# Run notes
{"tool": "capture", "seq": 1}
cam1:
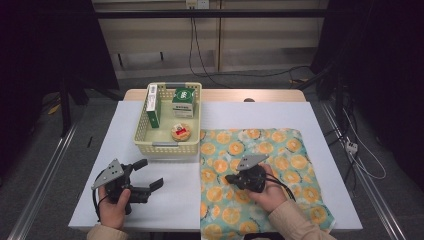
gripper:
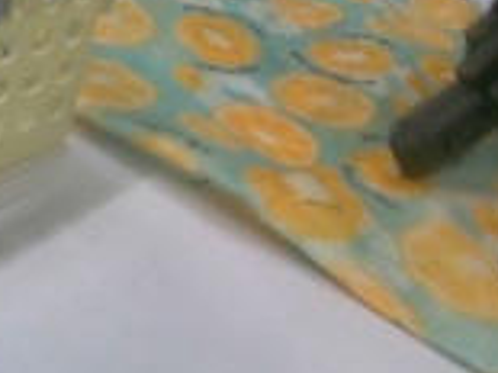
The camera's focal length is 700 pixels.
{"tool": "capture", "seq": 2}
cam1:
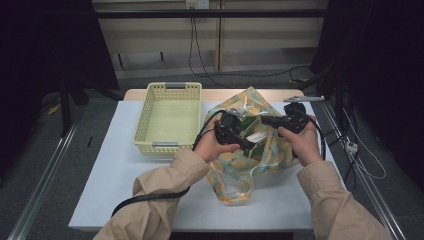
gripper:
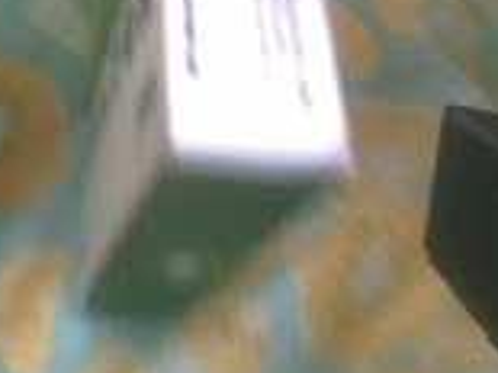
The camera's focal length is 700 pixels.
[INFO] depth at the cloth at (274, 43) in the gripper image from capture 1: 39.1 cm
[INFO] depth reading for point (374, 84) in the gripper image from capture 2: 23.0 cm
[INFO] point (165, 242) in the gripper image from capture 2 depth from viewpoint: 13.0 cm
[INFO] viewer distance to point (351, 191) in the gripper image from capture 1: 29.7 cm
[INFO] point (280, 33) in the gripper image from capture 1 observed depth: 40.4 cm
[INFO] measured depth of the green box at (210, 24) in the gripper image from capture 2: 10.4 cm
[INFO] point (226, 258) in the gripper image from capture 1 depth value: 24.2 cm
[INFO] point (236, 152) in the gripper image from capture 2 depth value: 10.0 cm
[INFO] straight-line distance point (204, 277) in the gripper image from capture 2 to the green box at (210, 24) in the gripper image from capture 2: 6.5 cm
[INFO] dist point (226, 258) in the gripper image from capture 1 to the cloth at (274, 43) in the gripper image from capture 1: 18.3 cm
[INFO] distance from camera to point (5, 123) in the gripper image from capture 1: 22.5 cm
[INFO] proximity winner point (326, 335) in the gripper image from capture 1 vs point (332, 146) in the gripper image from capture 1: Point (326, 335) in the gripper image from capture 1
